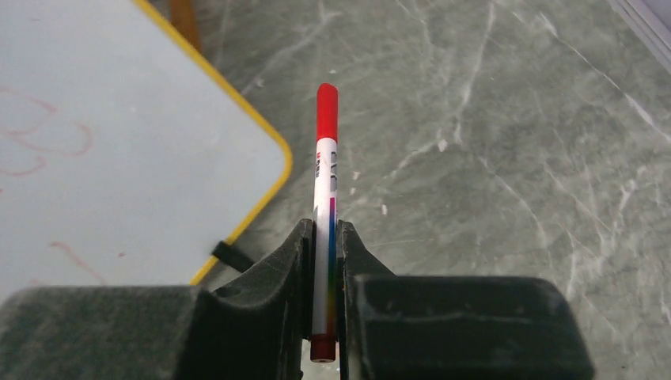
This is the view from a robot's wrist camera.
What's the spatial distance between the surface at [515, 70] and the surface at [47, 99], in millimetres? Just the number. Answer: 349
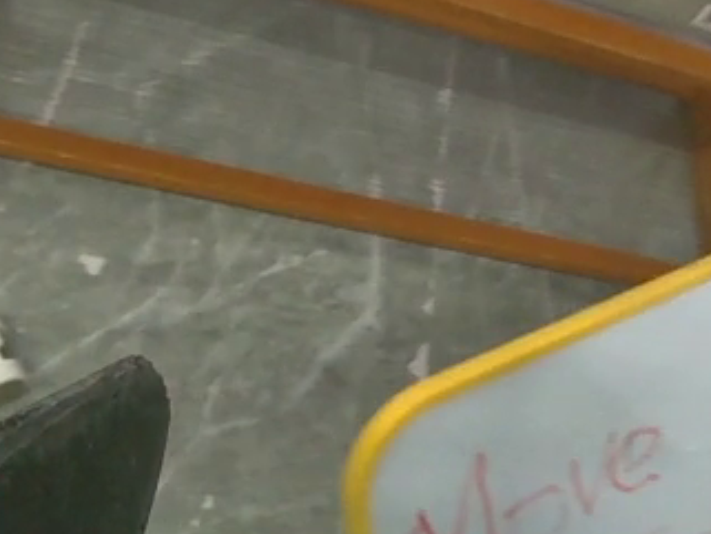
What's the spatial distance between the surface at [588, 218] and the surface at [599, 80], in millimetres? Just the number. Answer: 124
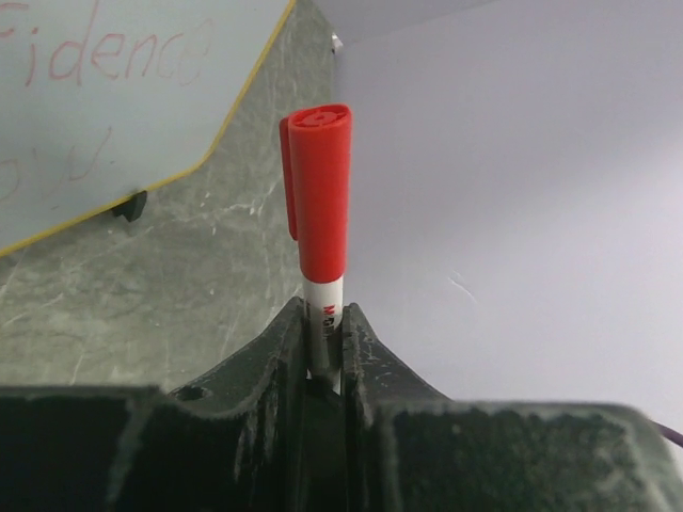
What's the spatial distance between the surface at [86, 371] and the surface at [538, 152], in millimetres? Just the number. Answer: 627
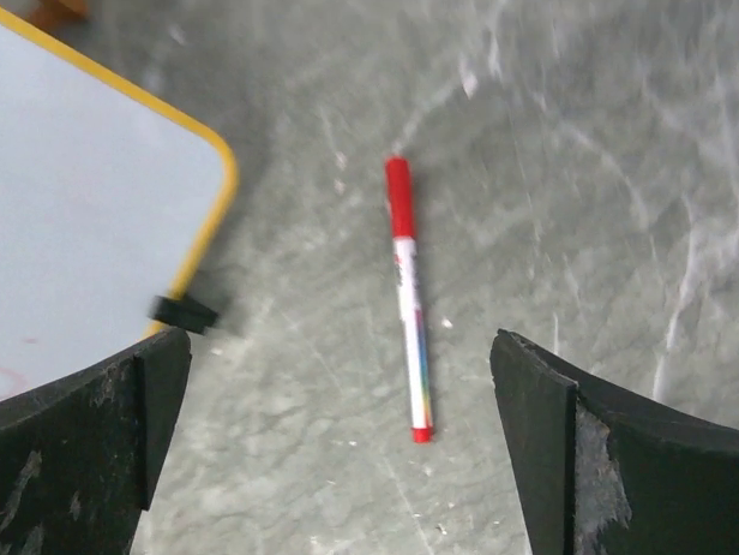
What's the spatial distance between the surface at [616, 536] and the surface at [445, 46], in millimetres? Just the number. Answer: 256
